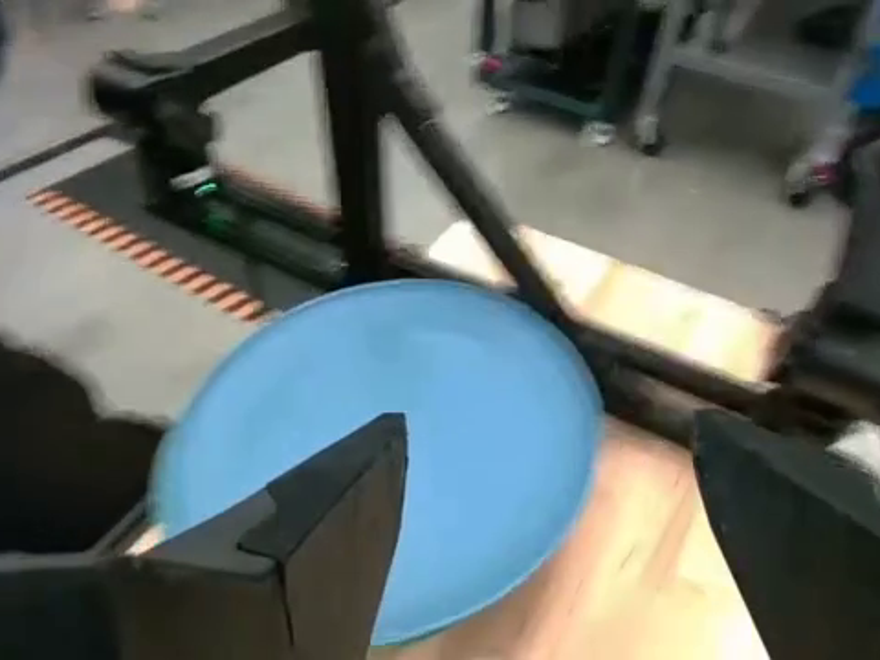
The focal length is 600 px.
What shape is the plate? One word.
Round
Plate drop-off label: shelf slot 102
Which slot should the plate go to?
The plate should go to shelf slot 102.
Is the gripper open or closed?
The gripper is open.
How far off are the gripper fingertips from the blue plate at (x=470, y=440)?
The straight-line distance between the gripper tips and the blue plate at (x=470, y=440) is 0.292 m.
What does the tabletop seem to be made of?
Light wood
